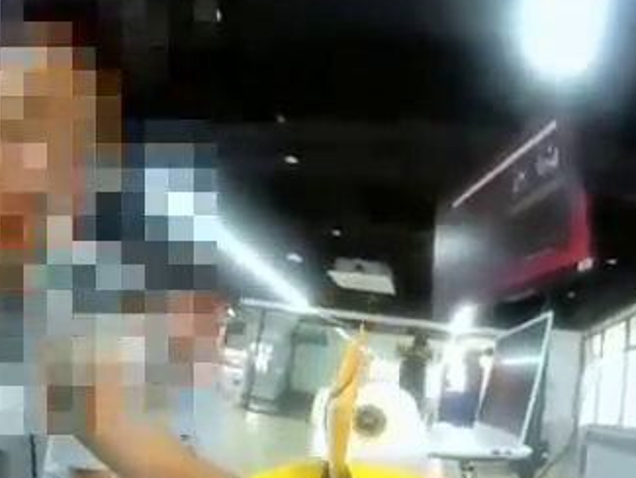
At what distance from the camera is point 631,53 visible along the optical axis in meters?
1.53

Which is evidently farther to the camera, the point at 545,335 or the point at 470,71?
the point at 470,71

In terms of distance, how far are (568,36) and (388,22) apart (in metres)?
0.94

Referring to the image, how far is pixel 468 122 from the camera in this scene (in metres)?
2.36

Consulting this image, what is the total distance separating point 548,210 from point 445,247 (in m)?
0.42

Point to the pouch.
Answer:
[341,431]

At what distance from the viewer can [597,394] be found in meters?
4.04

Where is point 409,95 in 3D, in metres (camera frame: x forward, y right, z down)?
(2.309, 0.539, -0.866)

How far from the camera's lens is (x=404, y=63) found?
2.14 m

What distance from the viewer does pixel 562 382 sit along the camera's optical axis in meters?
4.24

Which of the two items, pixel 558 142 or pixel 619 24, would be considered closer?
pixel 558 142

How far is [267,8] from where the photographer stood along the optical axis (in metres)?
2.00

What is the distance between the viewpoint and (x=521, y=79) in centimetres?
197.1

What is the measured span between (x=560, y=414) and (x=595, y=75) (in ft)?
13.29

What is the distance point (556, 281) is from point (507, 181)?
10.91 inches

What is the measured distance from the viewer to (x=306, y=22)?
2.04 metres

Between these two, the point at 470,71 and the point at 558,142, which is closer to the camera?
the point at 558,142

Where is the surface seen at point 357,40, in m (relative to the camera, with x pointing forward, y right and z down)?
(2.077, 0.203, -1.102)
